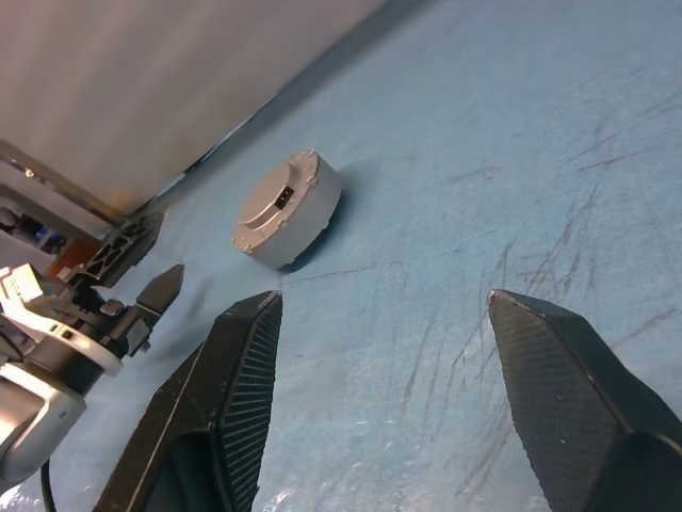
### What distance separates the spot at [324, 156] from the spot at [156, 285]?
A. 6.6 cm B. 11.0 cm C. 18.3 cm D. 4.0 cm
C.

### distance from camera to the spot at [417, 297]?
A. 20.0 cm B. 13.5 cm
A.

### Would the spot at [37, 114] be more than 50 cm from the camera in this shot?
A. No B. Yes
B.

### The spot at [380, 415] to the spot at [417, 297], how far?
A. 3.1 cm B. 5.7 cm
B.

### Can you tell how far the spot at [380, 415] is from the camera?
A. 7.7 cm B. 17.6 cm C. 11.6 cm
B.

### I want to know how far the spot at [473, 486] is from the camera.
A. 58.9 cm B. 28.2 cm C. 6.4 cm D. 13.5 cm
D.

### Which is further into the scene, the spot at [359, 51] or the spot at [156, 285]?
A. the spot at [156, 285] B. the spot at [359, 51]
B.

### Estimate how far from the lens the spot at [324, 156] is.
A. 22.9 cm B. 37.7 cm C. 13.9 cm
B.

